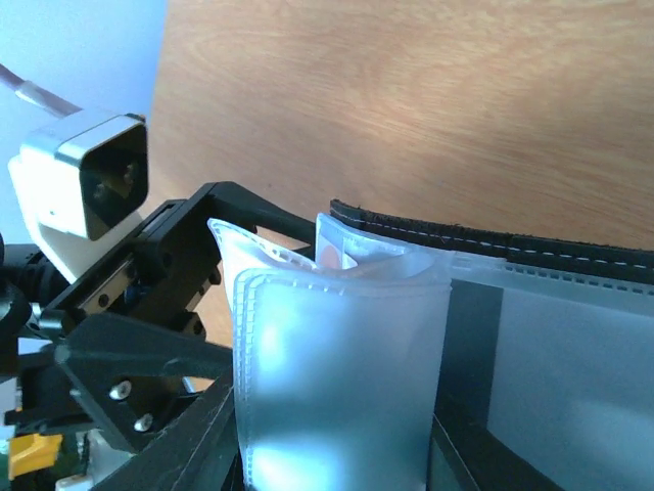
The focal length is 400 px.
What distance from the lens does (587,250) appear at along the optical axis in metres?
0.080

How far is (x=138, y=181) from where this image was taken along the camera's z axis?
7.05 inches

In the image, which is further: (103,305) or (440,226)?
(103,305)

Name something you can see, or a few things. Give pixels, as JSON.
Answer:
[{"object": "clear sleeve", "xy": [337, 358]}]

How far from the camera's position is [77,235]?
0.587 feet

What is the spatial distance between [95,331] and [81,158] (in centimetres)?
6.4

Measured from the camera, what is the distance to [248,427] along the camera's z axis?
0.068m

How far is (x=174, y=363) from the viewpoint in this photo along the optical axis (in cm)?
14.5

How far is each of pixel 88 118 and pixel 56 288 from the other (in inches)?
3.53

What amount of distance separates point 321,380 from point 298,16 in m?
0.299

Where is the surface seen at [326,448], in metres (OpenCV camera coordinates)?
(0.000, 0.035, 0.069)

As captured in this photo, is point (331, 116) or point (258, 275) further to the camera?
point (331, 116)

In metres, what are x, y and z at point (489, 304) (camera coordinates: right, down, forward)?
(0.036, 0.013, 0.086)

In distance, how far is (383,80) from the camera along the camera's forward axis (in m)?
0.229

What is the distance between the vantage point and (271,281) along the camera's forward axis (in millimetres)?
68

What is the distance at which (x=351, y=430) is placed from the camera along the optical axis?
68 mm

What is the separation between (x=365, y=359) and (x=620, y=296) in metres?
0.054

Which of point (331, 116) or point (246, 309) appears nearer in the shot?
point (246, 309)
